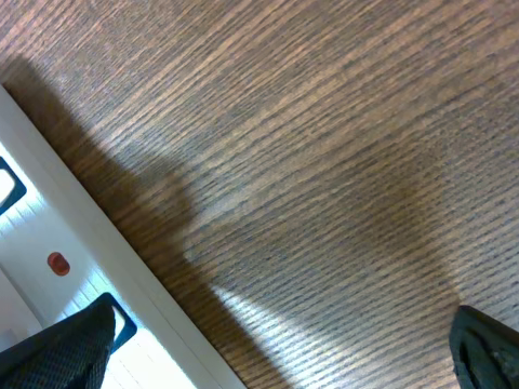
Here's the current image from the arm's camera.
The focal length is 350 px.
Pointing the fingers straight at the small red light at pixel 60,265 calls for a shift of six centimetres to the left and one centimetre up.
